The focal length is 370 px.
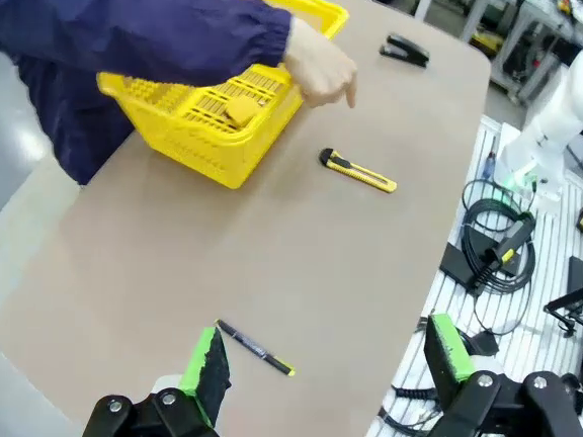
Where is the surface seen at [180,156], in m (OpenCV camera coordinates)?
(-0.175, -0.098, 0.556)

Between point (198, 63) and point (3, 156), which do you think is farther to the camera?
point (3, 156)

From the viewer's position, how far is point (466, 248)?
0.74 metres

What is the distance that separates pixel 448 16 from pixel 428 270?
2664mm

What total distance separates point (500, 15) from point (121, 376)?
2.99 metres

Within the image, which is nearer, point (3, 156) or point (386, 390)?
point (386, 390)

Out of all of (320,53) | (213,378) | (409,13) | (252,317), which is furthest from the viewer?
(409,13)

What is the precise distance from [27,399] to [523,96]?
3175 mm

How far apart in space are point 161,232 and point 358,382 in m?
0.38

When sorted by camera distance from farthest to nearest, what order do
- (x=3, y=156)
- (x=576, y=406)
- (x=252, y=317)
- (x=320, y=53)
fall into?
1. (x=3, y=156)
2. (x=576, y=406)
3. (x=252, y=317)
4. (x=320, y=53)

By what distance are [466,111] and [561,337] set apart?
0.59m

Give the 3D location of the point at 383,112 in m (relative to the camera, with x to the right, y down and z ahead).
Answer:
(0.185, -0.214, 0.707)

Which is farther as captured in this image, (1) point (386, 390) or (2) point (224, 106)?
(2) point (224, 106)

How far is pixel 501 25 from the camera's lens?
2.09m

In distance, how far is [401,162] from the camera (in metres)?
0.66

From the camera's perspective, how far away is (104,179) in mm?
586

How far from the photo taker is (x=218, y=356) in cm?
12.9

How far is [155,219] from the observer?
0.56 meters

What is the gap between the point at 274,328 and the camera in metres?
0.51

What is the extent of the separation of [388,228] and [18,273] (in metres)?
1.63

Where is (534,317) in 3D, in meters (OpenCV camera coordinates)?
(0.562, 0.230, 0.696)

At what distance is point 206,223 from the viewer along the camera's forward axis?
0.57m

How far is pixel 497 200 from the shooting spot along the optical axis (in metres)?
0.81
